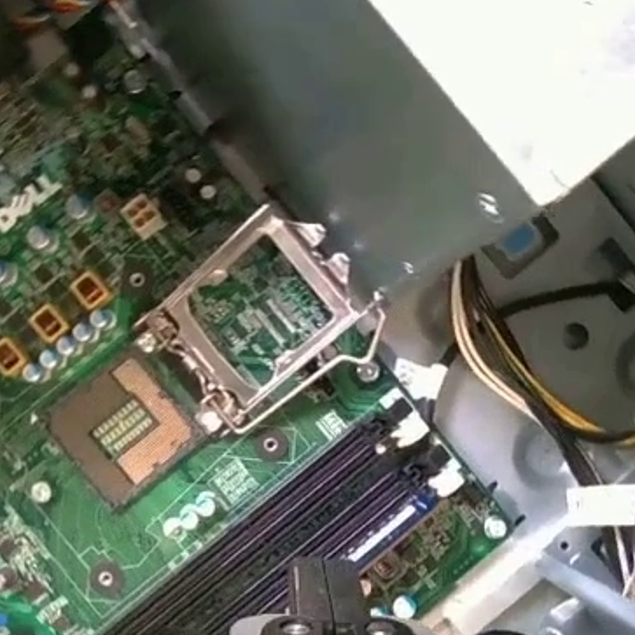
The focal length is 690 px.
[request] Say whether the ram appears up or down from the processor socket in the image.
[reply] Down.
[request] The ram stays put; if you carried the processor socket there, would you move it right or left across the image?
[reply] Right.
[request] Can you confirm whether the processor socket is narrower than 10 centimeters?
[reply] Yes.
